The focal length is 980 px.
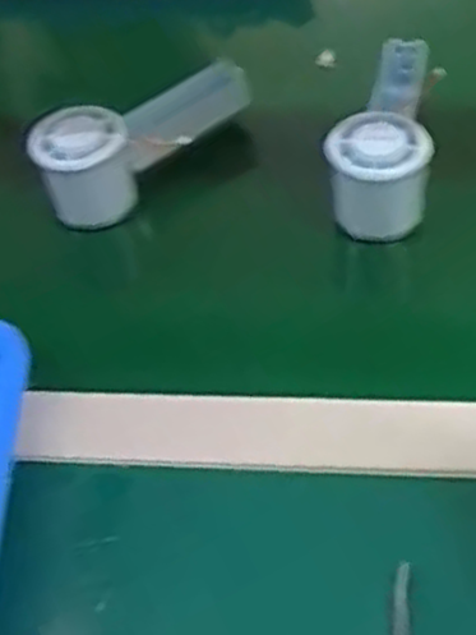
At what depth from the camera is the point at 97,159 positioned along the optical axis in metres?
0.586

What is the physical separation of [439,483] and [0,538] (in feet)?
0.687

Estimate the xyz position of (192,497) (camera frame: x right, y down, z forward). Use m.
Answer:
(-0.022, 0.086, 0.491)

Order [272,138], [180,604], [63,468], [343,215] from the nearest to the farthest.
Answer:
[180,604], [63,468], [343,215], [272,138]

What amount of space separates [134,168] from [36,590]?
0.882ft

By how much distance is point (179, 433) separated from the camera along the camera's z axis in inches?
20.22

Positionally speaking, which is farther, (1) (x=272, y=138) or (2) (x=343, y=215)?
(1) (x=272, y=138)

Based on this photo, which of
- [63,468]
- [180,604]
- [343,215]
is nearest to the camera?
[180,604]

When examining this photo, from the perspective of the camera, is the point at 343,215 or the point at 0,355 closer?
the point at 0,355

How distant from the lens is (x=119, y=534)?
0.483 metres

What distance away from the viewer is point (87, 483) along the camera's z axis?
502 mm

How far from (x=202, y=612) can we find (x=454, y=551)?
0.116 meters

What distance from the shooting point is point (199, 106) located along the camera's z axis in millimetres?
631

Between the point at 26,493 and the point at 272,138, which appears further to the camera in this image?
the point at 272,138

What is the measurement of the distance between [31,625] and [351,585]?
14.2 cm

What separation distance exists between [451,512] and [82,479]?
0.181m

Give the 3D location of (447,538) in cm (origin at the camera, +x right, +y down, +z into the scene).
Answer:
(9.5, 9.9, 45.8)

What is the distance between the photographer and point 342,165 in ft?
1.835

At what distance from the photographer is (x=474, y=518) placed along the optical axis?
0.462 meters

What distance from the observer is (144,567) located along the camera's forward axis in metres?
0.468

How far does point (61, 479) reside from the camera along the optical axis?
50.2 centimetres

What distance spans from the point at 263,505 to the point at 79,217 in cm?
23.6

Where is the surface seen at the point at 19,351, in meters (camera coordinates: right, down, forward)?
(-0.115, 0.017, 0.526)
